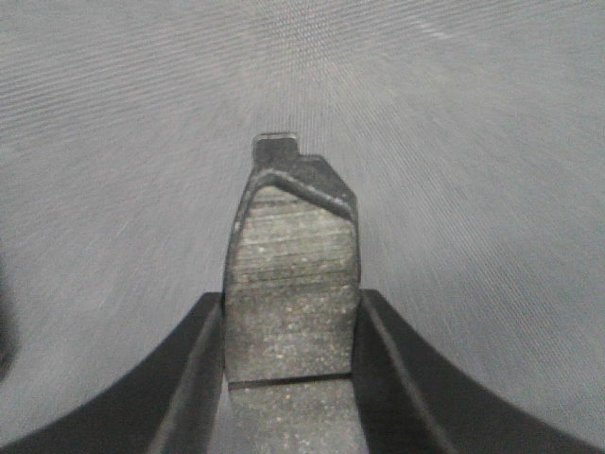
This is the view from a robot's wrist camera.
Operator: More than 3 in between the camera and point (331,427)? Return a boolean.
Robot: true
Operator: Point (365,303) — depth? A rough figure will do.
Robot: 0.11 m
